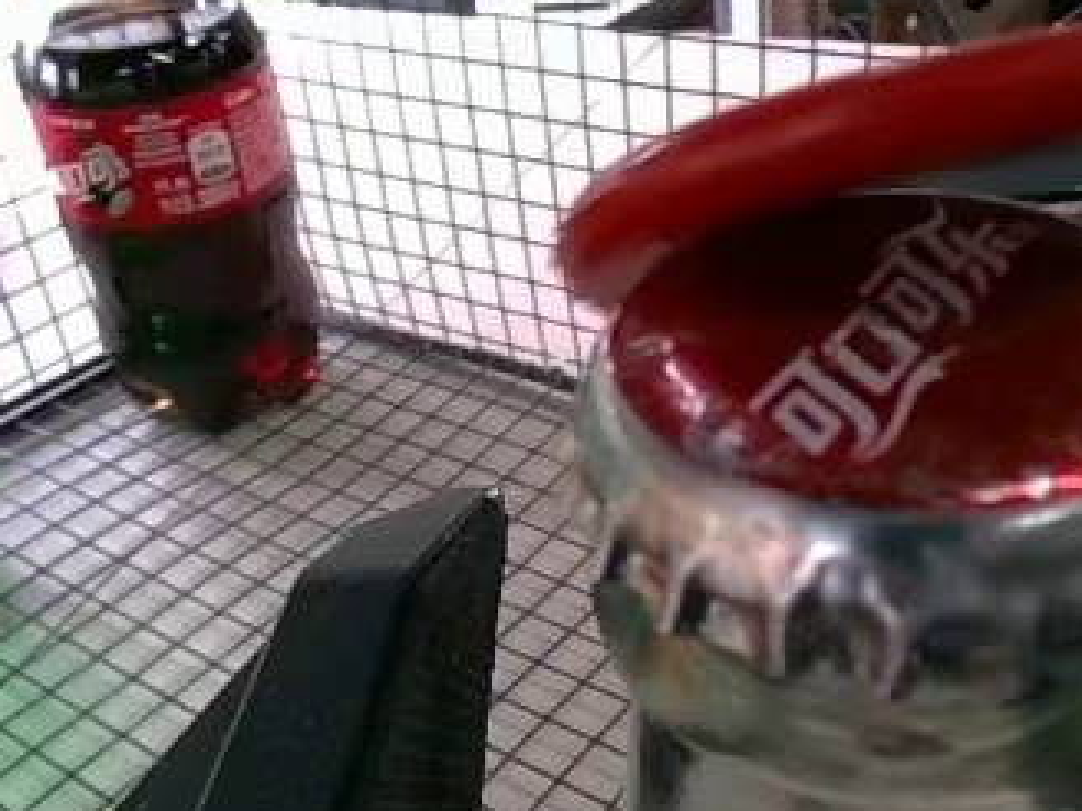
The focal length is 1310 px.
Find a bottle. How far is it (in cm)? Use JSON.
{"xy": [146, 87], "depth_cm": 30.5}
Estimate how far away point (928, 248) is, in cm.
7.3
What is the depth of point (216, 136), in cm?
31.6
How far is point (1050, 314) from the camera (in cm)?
7.0
